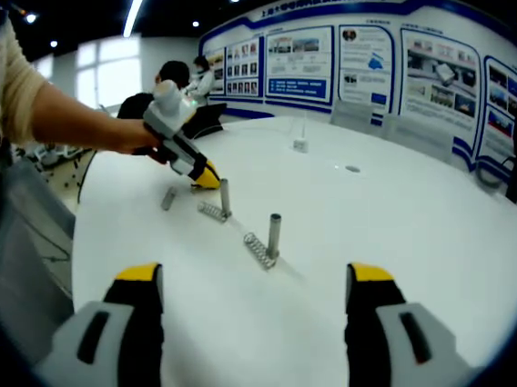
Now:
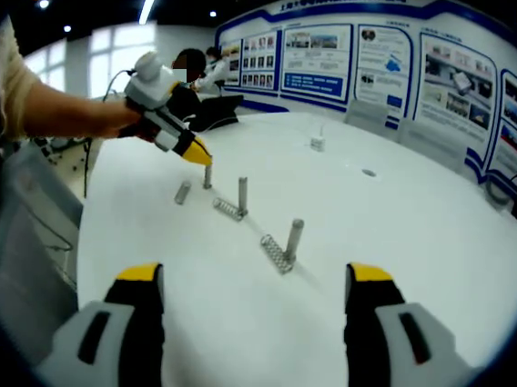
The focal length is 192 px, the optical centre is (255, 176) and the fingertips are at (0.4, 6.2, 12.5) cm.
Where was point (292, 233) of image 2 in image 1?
[272, 228]
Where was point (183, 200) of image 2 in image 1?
[169, 206]
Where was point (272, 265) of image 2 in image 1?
[256, 262]
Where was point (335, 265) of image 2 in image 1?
[320, 259]
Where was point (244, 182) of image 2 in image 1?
[225, 183]
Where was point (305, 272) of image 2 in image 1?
[289, 267]
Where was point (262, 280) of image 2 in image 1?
[247, 276]
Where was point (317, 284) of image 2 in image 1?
[302, 278]
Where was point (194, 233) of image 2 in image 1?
[180, 235]
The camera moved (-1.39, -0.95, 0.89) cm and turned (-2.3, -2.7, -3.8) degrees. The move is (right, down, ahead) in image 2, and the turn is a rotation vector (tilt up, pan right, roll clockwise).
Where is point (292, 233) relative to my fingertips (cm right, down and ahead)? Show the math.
Same point in image 1: (272, 228)
Lens distortion: too large to triangulate
Estimated depth ≈ 18.2 cm
Right of the camera ≈ 3.7 cm
Down from the camera ≈ 5.7 cm
From the fingertips = (right, down, depth) - fingertips = (3.7, 5.7, 18.2) - (0.4, 6.2, 12.5) = (3.3, -0.5, 5.7) cm
Would closing now pinch that exact spot? no
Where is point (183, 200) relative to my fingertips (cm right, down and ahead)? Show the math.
Same point in image 1: (169, 206)
Lens distortion: small
Corrected for the turn = (169, 206) rotated by (2.3, 2.7, 3.8) degrees = (179, 192)
Shift in y = 192 - 200 = -8 px, too small to triangulate
Estimated depth ≈ 28.7 cm
Right of the camera ≈ -11.3 cm
Down from the camera ≈ 3.8 cm
From the fingertips = (right, down, depth) - fingertips = (-11.3, 3.8, 28.7) - (0.4, 6.2, 12.5) = (-11.7, -2.4, 16.2) cm
Would closing now pinch that exact spot? no
